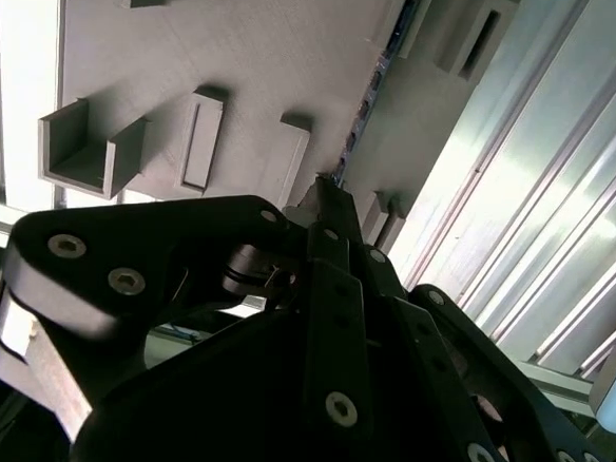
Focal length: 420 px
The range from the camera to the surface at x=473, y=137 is 0.235 m.
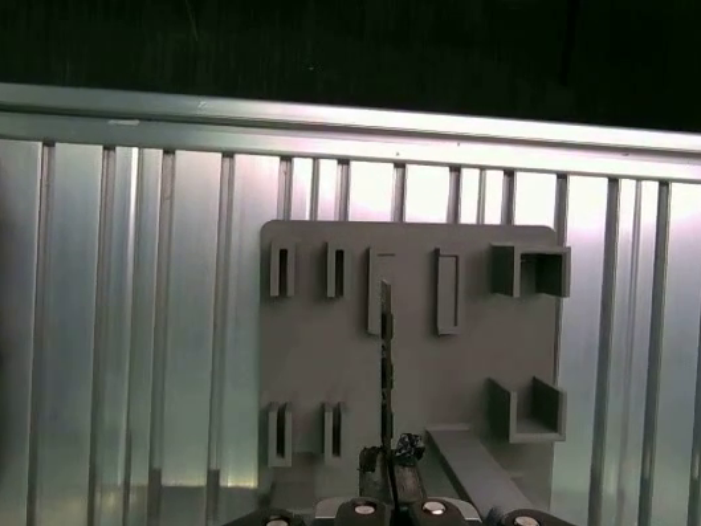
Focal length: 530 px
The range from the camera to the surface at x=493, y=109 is 1.175 m.
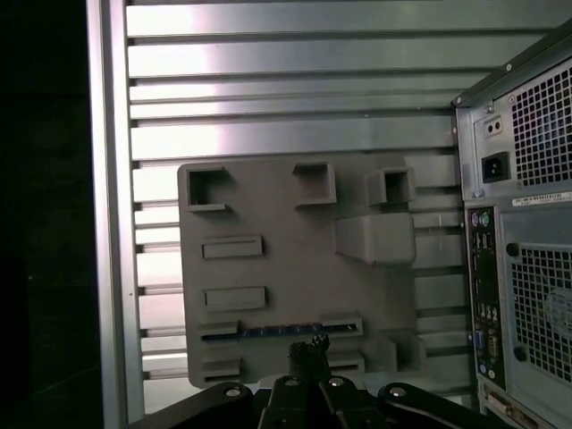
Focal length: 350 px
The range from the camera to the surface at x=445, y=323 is 0.346 m.
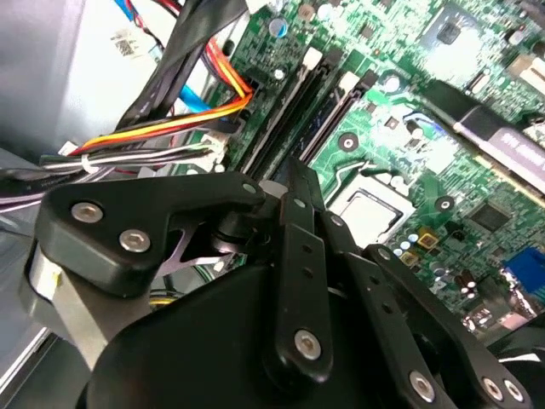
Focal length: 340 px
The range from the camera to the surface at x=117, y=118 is 0.220 m.
